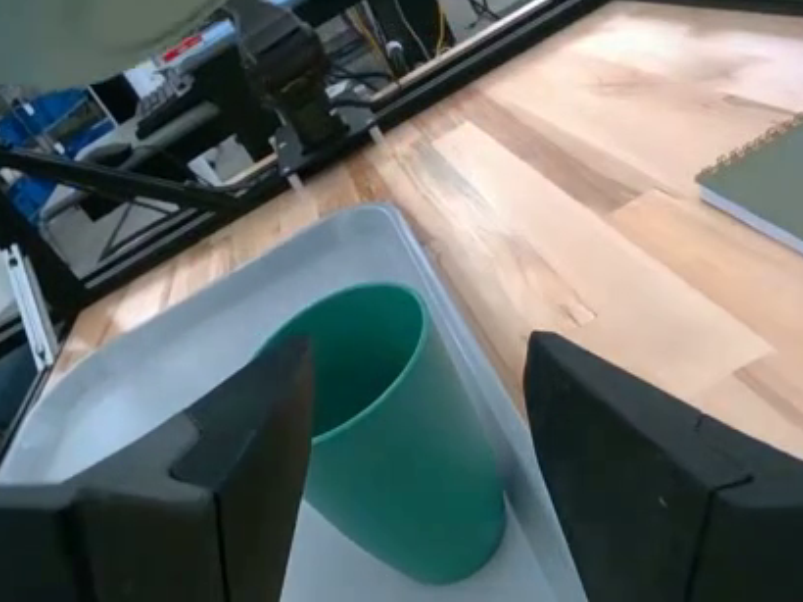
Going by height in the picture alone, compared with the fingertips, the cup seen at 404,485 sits lower.
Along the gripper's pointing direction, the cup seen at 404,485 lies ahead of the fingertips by 3.0 inches.
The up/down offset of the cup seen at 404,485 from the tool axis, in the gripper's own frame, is 3.7 inches down.
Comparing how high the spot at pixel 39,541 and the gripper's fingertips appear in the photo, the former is lower.
